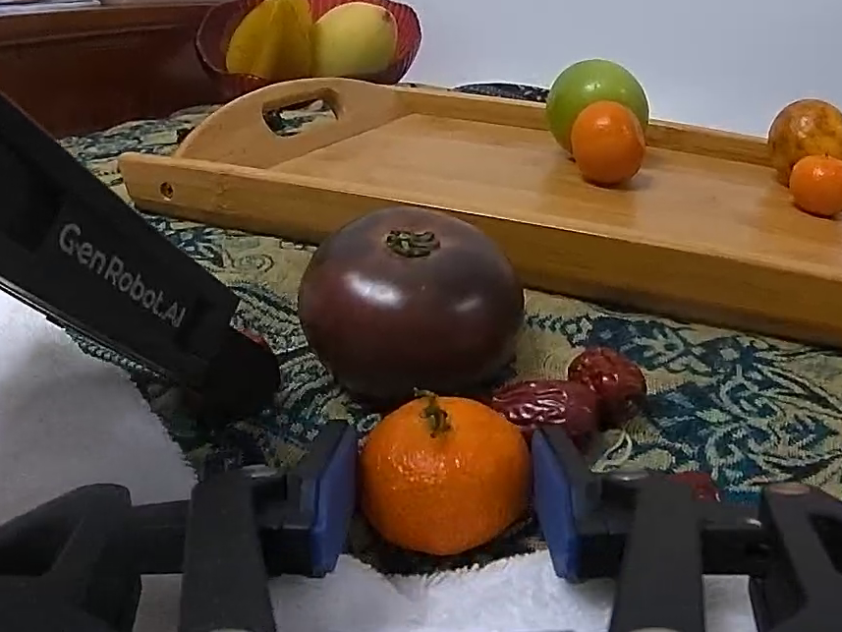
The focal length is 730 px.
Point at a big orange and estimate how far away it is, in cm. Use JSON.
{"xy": [445, 471], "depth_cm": 12.9}
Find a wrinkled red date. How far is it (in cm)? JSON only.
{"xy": [603, 370], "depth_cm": 19.9}
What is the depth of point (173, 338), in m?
0.118
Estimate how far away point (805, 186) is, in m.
0.348
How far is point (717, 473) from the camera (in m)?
0.181
